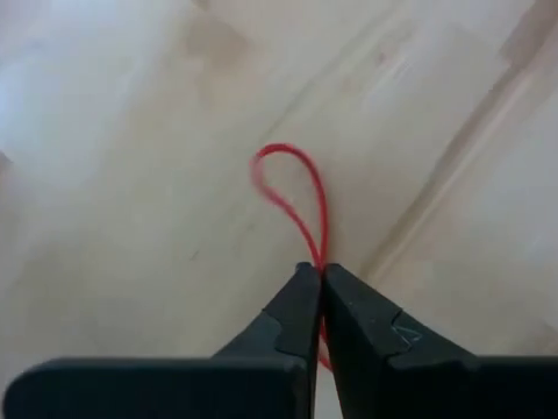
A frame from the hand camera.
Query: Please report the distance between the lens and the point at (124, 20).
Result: 14.8 centimetres
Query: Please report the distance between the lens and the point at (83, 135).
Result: 15.2 centimetres
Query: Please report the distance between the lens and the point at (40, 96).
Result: 15.4 centimetres
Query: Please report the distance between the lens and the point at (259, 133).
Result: 14.1 centimetres
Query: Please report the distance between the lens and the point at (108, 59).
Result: 14.9 centimetres
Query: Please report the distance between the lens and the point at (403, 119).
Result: 13.3 centimetres
